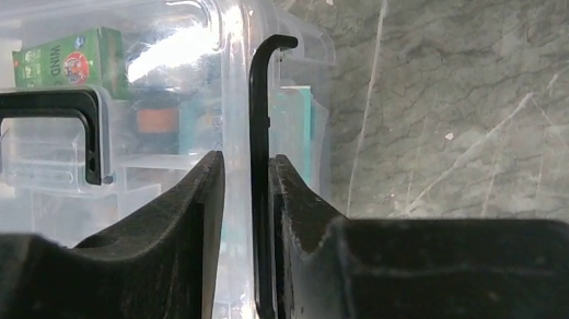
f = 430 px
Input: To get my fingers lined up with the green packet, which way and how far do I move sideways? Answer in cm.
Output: left by 7.2 cm
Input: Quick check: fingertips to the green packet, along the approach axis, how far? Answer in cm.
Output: roughly 5.3 cm
